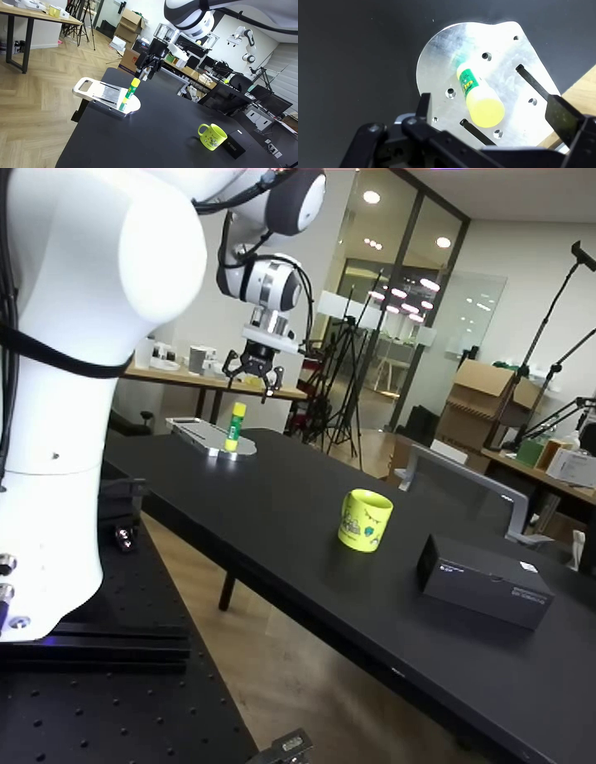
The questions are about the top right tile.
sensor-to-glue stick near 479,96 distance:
8 inches
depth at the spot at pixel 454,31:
11 inches
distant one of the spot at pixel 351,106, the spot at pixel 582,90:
the spot at pixel 582,90
